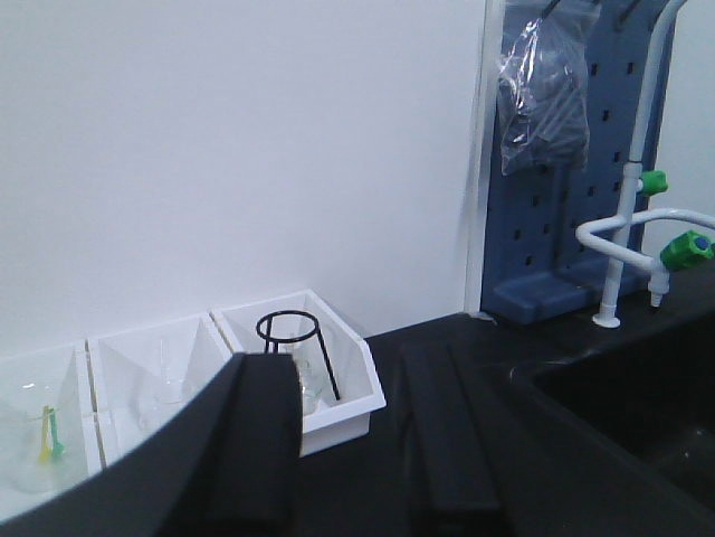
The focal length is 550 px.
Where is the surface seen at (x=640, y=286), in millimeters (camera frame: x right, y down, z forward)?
(557, 80, 1057)

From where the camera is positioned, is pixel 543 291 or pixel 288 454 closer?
pixel 288 454

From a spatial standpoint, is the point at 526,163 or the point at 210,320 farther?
the point at 526,163

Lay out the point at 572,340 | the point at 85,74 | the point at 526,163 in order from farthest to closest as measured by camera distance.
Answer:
the point at 572,340
the point at 526,163
the point at 85,74

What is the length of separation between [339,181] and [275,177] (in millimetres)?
101

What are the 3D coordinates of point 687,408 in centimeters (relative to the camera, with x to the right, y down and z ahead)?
(63.8, 30.7, 104.5)

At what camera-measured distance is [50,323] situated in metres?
0.691

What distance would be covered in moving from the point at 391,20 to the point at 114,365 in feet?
1.957

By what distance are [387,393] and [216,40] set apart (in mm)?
522

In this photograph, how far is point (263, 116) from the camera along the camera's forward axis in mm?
735

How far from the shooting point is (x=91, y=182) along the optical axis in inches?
26.11

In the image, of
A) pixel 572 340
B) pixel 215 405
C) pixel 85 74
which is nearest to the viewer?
pixel 215 405

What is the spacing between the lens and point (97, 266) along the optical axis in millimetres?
696

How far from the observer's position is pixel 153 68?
656 millimetres

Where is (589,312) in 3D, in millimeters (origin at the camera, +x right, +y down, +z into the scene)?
(434, 122, 998)

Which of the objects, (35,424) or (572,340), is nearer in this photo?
(35,424)

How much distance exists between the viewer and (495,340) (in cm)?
92.1

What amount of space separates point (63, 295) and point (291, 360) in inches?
26.27

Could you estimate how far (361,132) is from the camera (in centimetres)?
81.0

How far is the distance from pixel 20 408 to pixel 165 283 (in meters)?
0.223

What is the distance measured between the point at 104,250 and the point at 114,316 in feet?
0.302

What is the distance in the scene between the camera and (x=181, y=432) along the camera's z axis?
84 mm

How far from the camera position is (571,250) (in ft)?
3.481
